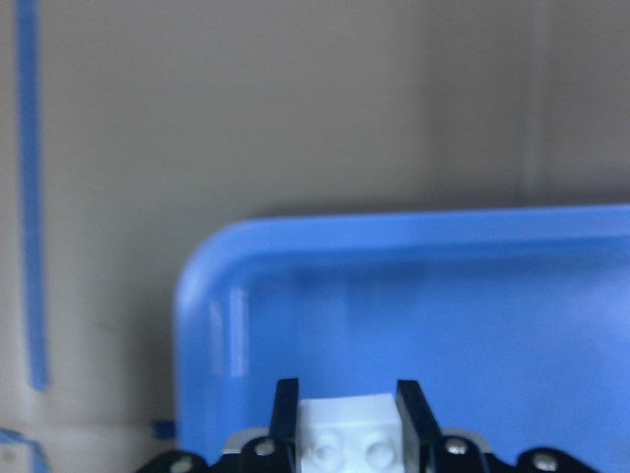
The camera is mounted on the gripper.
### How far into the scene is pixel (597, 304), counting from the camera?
9.2 in

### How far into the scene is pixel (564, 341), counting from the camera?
9.2 in

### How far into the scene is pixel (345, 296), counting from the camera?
8.8 in

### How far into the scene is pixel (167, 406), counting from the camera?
9.0 in

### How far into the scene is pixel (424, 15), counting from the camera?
8.5 in

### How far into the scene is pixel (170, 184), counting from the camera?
8.5 in

